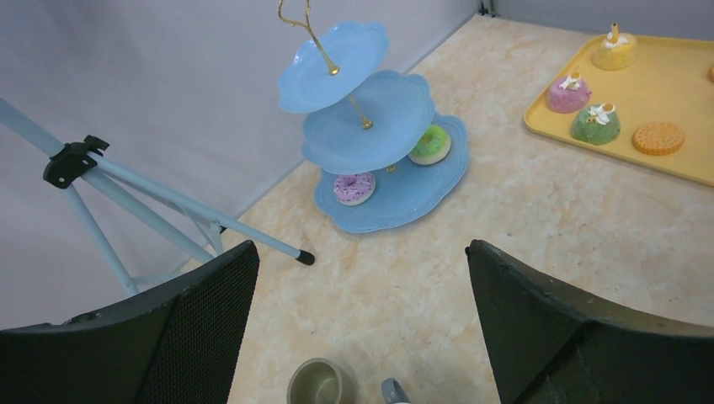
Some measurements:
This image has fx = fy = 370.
For the fingers to line up with the light-blue cake stand at pixel (412,188), the hand should shift 8cm right.
Projected onto the approach axis, the distance from the fingertips to the light-blue cake stand at pixel (412,188) comes to 29cm.
